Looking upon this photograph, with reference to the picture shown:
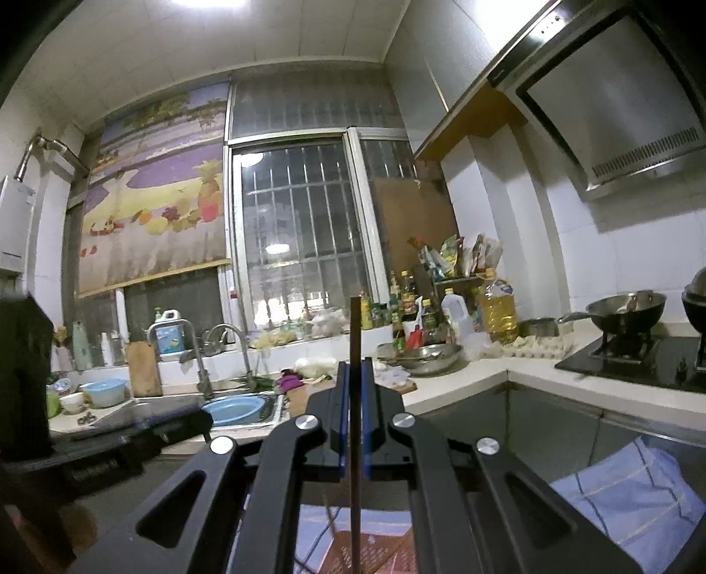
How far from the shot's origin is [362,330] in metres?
1.24

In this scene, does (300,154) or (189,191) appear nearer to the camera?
(189,191)

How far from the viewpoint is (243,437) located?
1.966ft

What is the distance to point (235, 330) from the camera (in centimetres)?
100.6

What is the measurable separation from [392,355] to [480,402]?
0.45 metres

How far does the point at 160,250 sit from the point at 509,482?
150.6 centimetres

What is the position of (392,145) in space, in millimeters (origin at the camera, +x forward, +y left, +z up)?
(1521, -235, 995)

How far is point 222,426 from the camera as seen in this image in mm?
660

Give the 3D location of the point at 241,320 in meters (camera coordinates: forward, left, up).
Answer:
(1.186, 0.529, -0.085)

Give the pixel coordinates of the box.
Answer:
(380, 557)

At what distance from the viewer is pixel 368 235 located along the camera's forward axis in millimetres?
1343

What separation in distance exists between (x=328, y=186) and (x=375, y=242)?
0.47m

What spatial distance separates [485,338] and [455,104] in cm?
98.5

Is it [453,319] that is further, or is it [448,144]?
[448,144]

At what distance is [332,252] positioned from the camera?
4.844ft

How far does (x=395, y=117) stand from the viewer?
1466 mm

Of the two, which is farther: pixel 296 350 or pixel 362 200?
pixel 362 200

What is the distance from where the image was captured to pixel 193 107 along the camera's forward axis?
115.0 cm
